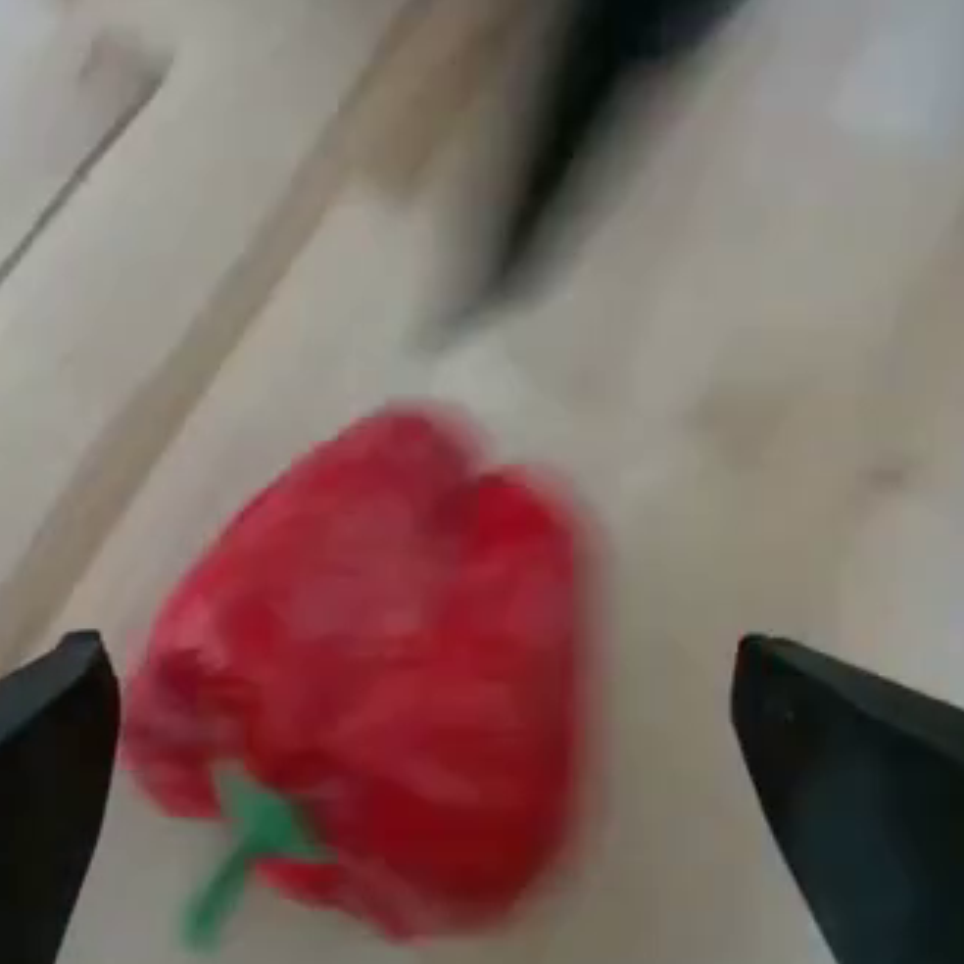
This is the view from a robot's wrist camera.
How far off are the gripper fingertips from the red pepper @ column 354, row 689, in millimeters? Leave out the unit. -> 11
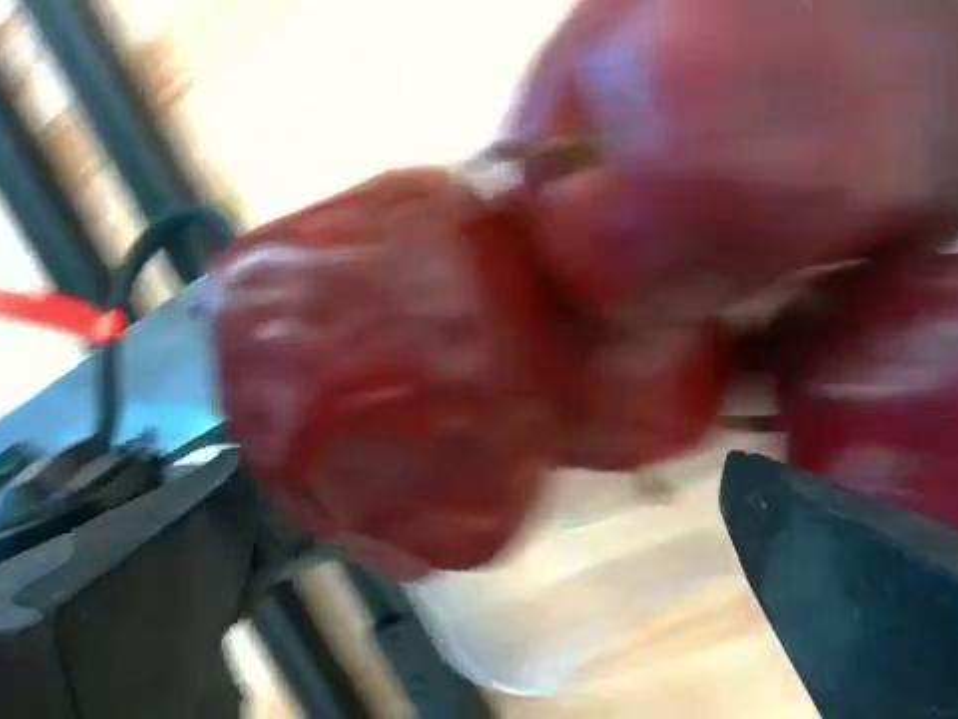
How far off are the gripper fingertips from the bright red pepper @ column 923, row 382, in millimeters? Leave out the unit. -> 85
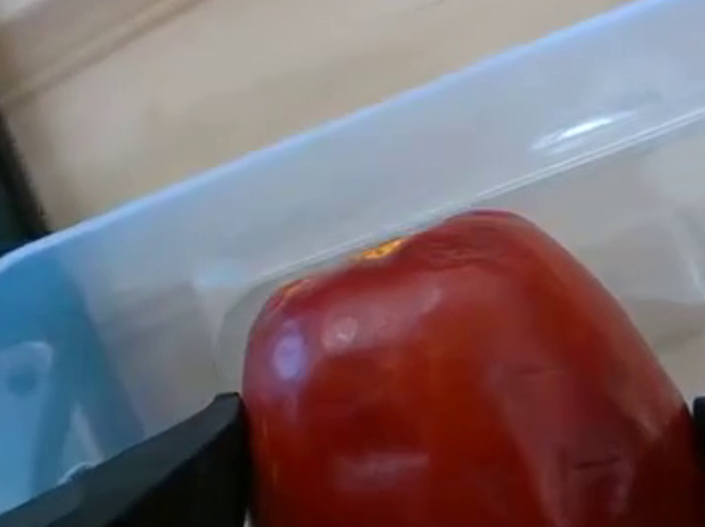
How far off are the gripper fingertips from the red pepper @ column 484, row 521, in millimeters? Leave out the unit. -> 29
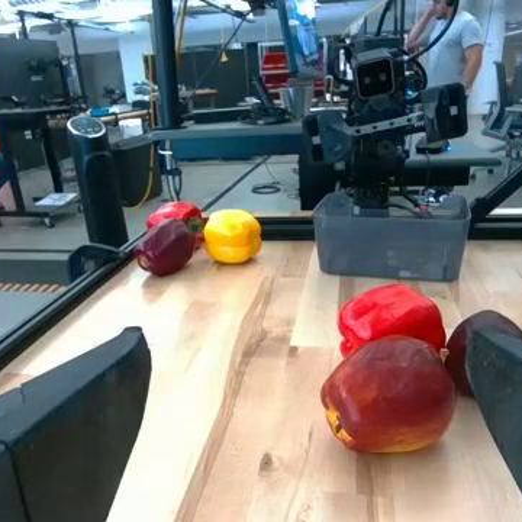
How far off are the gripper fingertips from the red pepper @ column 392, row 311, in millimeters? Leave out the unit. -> 295
